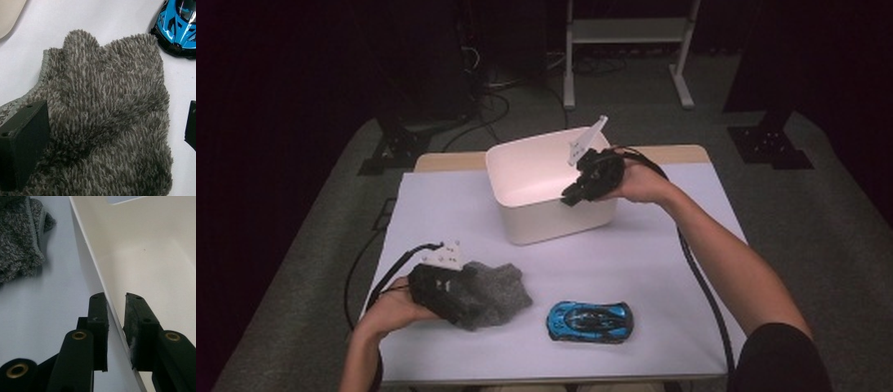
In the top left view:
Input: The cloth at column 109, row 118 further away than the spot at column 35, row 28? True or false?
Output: False
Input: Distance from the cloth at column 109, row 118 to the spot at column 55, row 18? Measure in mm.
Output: Roughly 155 mm
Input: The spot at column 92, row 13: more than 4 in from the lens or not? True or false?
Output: True
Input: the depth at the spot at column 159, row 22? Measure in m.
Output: Roughly 0.195 m
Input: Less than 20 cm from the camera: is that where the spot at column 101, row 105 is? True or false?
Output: True
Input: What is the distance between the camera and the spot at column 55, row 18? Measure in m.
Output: Roughly 0.209 m
